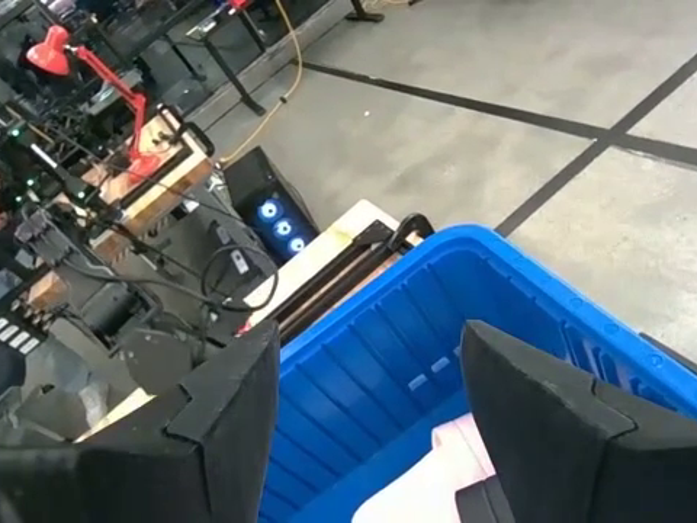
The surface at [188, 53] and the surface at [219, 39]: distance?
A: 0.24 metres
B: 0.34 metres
B

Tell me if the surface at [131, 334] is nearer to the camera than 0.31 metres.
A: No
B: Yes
A

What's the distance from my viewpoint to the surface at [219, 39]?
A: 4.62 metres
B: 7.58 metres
A

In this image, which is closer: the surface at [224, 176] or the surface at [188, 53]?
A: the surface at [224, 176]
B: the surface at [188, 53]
A

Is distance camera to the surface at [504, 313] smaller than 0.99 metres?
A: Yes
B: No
A

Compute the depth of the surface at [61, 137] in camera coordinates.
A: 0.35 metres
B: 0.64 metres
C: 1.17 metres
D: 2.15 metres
D

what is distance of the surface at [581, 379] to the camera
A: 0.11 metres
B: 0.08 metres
B

